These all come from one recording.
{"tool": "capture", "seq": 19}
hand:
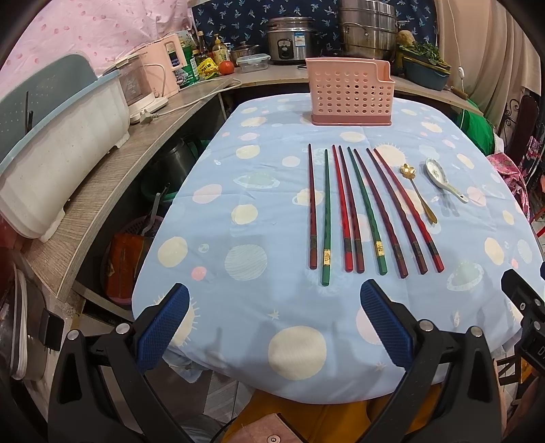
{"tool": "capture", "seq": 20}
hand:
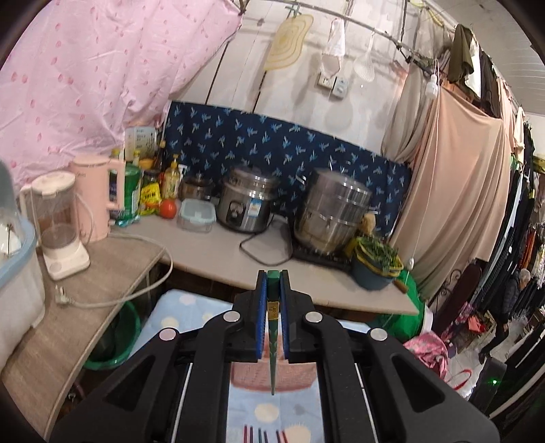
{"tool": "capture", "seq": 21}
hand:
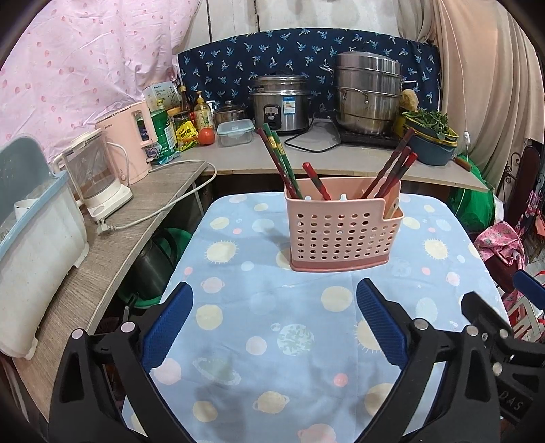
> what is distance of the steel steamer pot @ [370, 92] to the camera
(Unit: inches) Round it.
22
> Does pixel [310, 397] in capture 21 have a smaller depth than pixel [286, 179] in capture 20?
yes
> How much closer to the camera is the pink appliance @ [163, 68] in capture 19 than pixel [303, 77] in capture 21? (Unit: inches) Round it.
10
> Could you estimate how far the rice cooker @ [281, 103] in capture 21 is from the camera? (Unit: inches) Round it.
29
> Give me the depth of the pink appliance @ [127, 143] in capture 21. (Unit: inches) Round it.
20
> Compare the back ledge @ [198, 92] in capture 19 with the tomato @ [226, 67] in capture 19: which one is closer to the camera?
back ledge
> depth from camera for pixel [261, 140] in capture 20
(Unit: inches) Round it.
40
